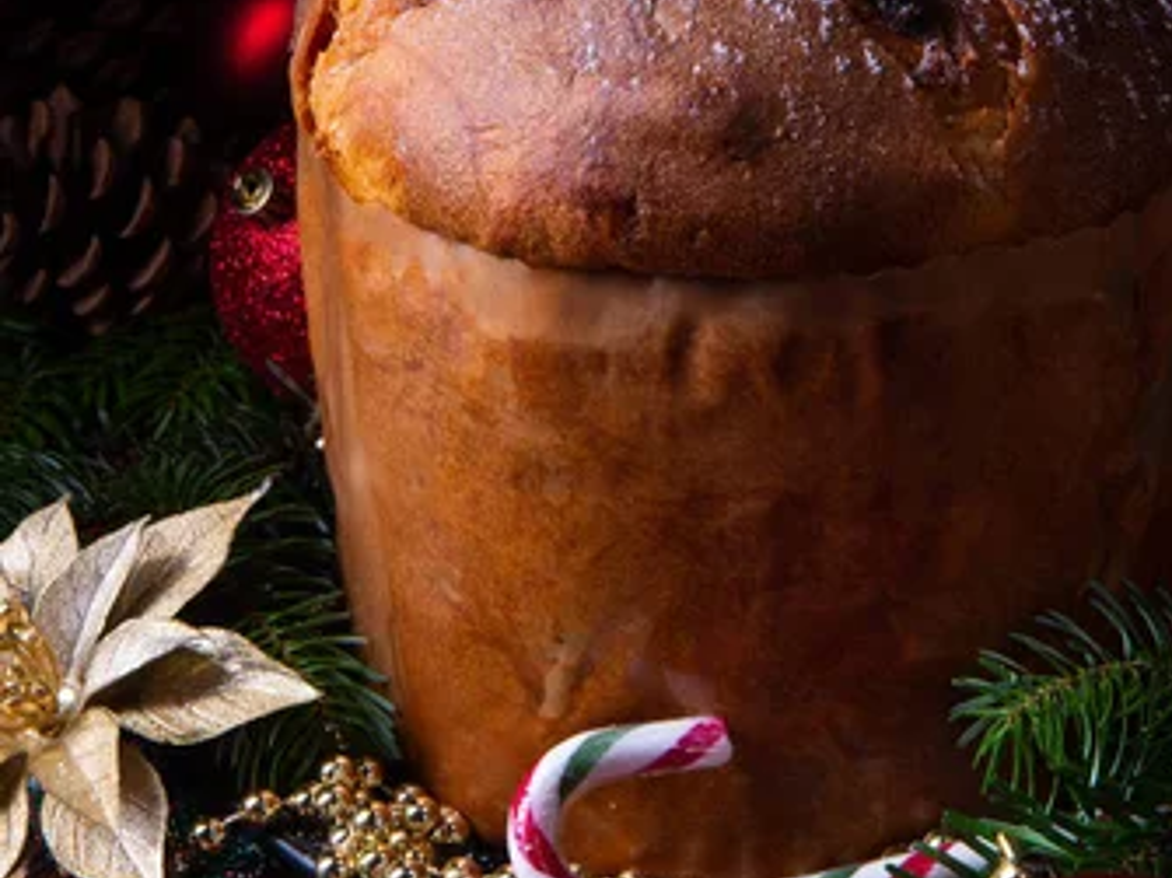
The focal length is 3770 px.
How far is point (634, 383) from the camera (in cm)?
64.6
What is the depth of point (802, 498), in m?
0.649
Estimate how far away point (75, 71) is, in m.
0.844
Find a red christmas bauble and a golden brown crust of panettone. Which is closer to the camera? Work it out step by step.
Red christmas bauble: pixel (264, 264), depth ≈ 78.6 cm
Golden brown crust of panettone: pixel (750, 33), depth ≈ 64.5 cm
Depths: 64.5 < 78.6
Closer to the camera: golden brown crust of panettone
